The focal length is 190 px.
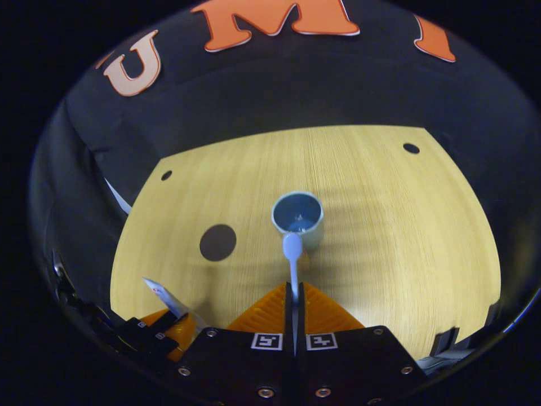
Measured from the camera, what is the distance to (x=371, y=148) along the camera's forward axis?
43.4 cm

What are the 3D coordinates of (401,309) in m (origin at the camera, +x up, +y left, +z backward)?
(-0.180, -0.197, -0.183)

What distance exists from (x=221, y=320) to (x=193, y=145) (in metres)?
0.64

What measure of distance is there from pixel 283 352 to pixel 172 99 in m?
0.66

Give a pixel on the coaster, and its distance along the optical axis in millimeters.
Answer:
[217, 242], 357 millimeters

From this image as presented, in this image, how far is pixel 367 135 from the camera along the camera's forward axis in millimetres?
469

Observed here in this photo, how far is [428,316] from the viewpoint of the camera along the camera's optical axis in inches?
6.17

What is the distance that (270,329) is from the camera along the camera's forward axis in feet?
0.24

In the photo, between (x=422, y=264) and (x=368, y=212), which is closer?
(x=422, y=264)

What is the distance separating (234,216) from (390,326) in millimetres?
379

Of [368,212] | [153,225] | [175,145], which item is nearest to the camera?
[368,212]

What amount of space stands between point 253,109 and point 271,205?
1.117 feet

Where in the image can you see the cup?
[300, 217]

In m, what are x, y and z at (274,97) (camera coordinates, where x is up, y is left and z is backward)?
(0.335, -0.002, -0.441)

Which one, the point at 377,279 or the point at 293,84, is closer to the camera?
the point at 377,279

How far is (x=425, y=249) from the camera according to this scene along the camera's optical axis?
23.5cm

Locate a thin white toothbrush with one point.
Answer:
[292,256]

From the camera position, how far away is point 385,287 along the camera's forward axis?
218mm

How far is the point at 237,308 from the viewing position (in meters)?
0.26

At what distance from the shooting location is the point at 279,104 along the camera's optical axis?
46.2cm
